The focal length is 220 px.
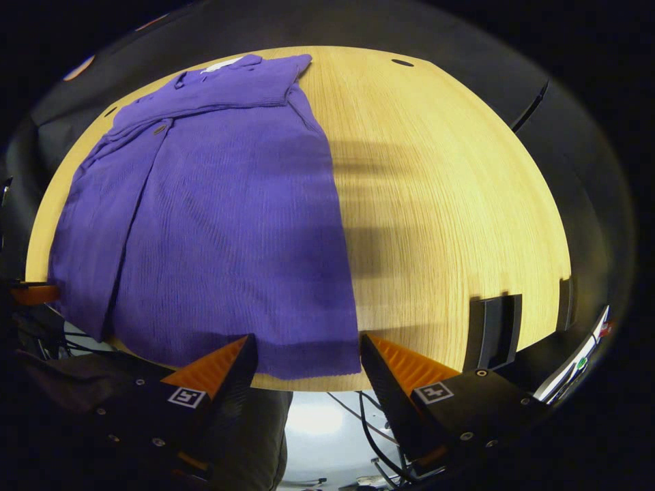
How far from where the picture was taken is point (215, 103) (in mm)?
195

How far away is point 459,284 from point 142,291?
257 mm

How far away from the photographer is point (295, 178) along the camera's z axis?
170 millimetres

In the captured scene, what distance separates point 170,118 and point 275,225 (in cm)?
24.7

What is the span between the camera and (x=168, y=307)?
129mm

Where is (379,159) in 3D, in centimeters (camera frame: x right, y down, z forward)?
(4.9, -8.7, 18.2)

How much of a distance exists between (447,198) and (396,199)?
52 millimetres

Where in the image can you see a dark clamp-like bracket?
[494,331]

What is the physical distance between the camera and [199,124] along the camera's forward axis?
0.618 feet

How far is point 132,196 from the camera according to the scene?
0.152m

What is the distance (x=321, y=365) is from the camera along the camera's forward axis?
0.431 ft

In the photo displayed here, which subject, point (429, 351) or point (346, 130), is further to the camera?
point (346, 130)

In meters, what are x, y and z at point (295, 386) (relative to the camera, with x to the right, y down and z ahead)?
(-0.020, 0.117, 0.130)

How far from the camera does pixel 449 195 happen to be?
0.173 metres

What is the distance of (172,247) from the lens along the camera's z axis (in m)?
0.144

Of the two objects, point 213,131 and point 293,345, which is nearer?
point 293,345

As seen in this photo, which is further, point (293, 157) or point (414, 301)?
point (293, 157)

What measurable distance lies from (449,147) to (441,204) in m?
0.093
